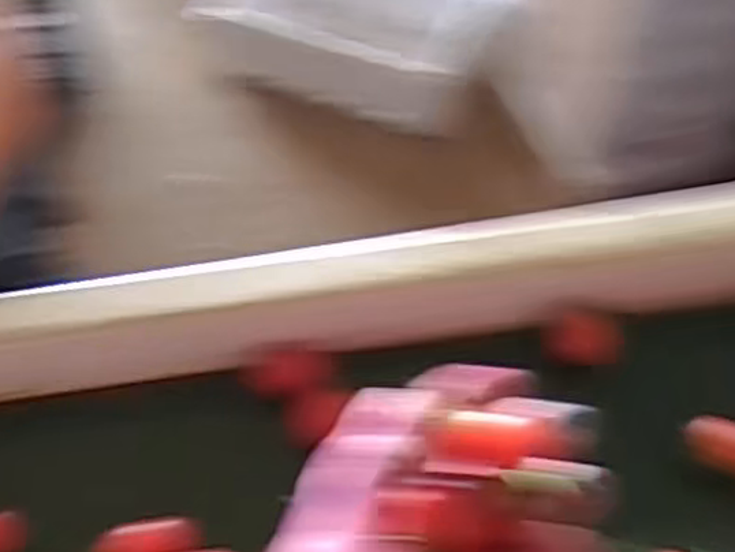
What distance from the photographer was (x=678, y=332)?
570 mm

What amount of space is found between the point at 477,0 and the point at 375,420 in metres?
1.203

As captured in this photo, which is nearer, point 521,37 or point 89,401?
point 89,401

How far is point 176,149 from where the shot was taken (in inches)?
55.73

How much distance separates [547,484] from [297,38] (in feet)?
4.186

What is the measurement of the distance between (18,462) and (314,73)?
3.539 feet

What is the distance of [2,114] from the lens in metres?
0.538

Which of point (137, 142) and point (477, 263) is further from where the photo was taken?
point (137, 142)

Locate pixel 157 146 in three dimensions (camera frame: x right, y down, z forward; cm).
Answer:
(-33.2, -20.4, 140.0)

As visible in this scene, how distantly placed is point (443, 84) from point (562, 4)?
29.4cm

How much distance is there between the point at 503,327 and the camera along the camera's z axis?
19.55 inches

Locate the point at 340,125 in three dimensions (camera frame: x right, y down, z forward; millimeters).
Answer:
(-44, -252, 1483)

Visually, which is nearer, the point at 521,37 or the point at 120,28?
the point at 521,37

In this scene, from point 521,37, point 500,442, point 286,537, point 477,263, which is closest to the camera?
point 286,537

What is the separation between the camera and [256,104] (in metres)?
1.483

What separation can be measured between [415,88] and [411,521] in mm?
1217

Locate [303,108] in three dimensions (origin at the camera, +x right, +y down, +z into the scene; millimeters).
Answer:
(-106, -280, 1486)

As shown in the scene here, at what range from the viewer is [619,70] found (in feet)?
3.774

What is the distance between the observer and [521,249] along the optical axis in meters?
0.491

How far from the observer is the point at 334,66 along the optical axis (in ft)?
4.840

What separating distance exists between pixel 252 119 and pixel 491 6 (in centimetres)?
42.6

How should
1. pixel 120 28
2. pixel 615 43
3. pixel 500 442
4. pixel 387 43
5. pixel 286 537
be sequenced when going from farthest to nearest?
pixel 120 28 → pixel 387 43 → pixel 615 43 → pixel 500 442 → pixel 286 537

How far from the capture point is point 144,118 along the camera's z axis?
1.421 m
